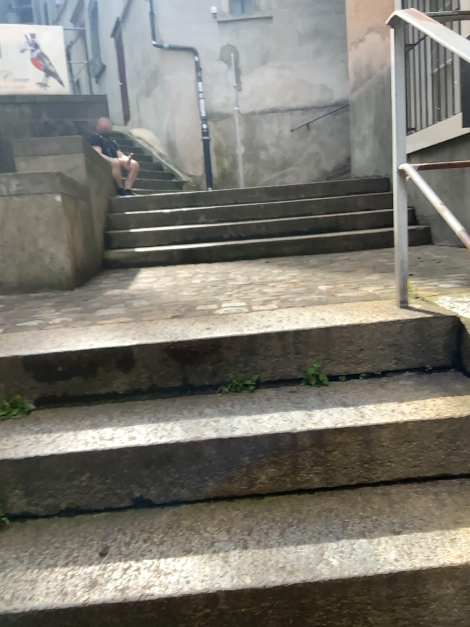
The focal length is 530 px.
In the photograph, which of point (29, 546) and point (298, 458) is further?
point (298, 458)

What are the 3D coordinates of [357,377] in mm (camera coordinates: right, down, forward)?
(377, 215, 1603)

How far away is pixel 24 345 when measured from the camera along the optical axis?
1.59 meters

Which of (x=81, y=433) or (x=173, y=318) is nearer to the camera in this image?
(x=81, y=433)

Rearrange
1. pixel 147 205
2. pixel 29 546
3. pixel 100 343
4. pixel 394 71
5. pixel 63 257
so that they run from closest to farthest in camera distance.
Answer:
pixel 29 546, pixel 100 343, pixel 394 71, pixel 63 257, pixel 147 205

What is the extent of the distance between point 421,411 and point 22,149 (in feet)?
11.4

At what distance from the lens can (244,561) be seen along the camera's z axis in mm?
1077

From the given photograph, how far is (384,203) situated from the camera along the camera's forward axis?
15.6 ft

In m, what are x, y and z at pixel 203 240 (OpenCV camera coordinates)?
(-0.26, -0.57, 4.53)

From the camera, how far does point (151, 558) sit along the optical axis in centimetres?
111

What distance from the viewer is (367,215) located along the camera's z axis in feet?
15.1

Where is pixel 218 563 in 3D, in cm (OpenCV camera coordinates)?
(-3, 53, 108)

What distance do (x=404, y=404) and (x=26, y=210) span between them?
2.36 metres

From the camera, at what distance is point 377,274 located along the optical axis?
2539mm

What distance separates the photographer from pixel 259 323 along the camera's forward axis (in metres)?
1.62

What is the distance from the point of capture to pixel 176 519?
4.06 ft

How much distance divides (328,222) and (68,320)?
3.10 m

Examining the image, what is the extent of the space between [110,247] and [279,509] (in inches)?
137

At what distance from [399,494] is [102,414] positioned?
0.81 metres

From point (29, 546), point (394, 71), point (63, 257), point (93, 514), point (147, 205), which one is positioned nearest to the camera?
point (29, 546)

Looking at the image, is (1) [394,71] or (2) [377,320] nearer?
(2) [377,320]

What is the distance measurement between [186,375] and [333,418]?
477mm

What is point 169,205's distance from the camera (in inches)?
192
